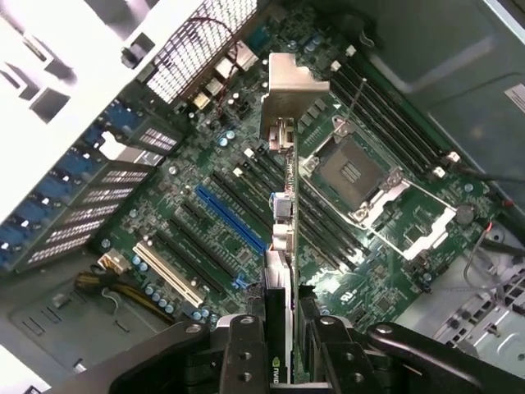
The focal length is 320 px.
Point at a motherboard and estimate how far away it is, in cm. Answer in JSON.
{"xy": [387, 213], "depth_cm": 32.7}
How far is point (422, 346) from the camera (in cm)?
9.1
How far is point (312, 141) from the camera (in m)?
0.321
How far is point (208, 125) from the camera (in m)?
0.316
